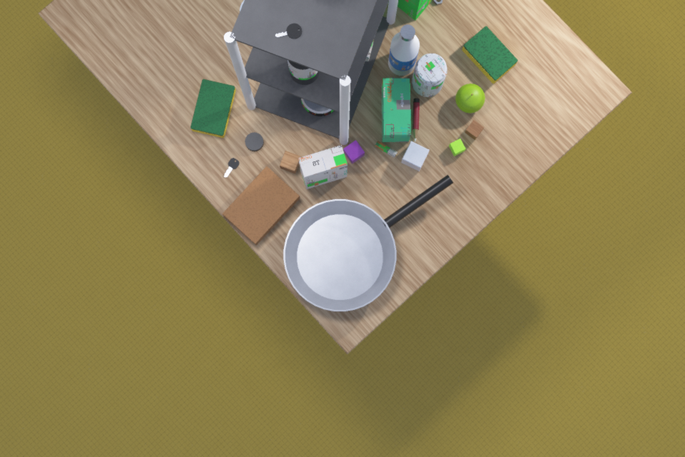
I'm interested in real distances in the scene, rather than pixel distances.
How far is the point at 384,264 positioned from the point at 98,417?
3.684 ft

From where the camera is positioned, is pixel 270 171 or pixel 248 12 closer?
pixel 248 12

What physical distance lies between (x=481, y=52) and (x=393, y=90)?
0.723ft

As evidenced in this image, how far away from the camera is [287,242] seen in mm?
2487

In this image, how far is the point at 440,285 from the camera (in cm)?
326.0

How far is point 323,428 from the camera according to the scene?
3209mm

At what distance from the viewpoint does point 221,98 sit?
2.539 meters

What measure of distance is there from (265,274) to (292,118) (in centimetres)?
80.4

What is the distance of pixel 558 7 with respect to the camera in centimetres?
336.2

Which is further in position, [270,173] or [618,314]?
[618,314]

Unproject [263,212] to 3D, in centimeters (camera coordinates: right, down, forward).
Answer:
(-16.9, -3.4, 250.4)

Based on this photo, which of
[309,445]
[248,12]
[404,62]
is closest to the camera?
[248,12]

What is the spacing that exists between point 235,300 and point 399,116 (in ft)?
3.202

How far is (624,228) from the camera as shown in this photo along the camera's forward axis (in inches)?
129.19

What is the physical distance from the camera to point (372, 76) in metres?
2.576

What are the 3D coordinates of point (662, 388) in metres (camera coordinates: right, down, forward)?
(0.884, 0.440, 3.226)

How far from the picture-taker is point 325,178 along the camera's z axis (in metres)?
2.484
